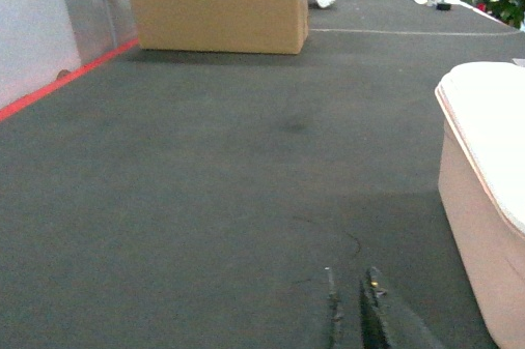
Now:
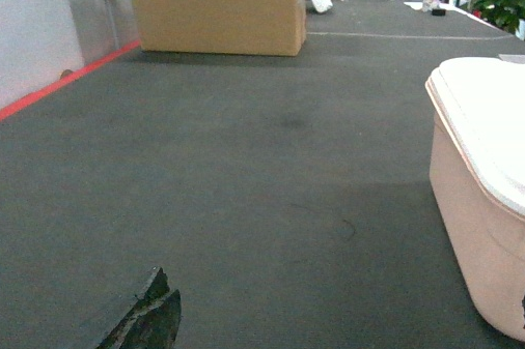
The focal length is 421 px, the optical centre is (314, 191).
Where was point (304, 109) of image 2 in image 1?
[307, 111]
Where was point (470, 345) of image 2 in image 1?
out of view
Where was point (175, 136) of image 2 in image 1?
[174, 141]
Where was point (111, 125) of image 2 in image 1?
[107, 130]
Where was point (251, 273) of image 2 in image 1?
[252, 295]
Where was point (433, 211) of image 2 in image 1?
[442, 224]
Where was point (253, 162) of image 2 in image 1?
[254, 169]
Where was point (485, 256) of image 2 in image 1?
[501, 283]
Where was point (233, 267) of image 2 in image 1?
[233, 288]
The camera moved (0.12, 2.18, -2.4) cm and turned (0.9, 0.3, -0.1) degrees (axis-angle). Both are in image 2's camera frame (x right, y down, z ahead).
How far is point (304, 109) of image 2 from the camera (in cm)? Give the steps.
Match in image 1: (307, 111)
Lens distortion: small
Without the rotation = (307, 111) rotated by (-0.9, -0.3, 0.1) degrees = (305, 118)
Disparity in y = 118 - 109 = 9 px, too small to triangulate
Depth by eye ≈ 82.5 cm
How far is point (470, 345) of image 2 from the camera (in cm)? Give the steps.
Match in image 1: out of view, so can't triangulate
Depth by eye ≈ 34.9 cm
